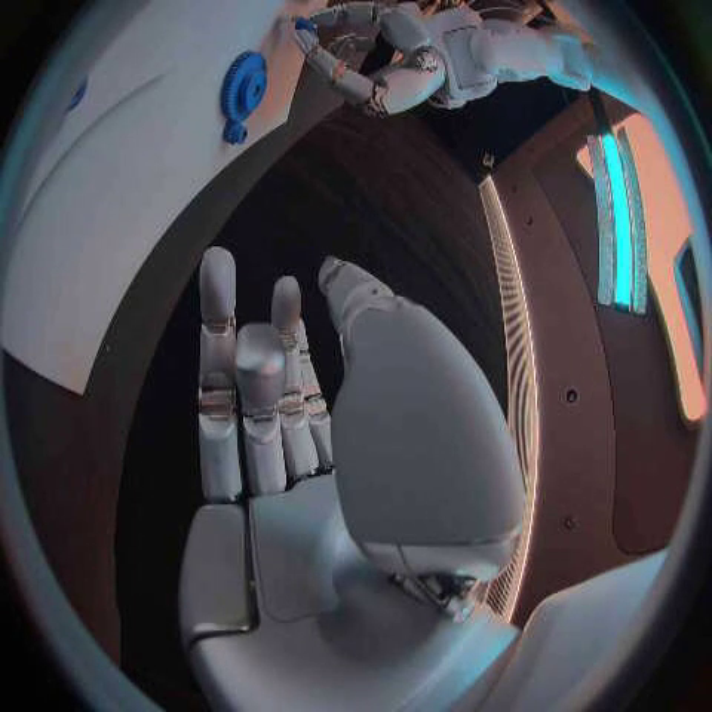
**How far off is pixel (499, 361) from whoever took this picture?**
approx. 1.37m

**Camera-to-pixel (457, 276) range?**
approx. 1.26m

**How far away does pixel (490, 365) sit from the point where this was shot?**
approx. 1.29m

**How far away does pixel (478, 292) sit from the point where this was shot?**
approx. 1.37m

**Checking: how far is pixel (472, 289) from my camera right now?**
approx. 1.33m

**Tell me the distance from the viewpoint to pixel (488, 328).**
approx. 1.36m

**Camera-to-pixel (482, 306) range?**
approx. 1.37m

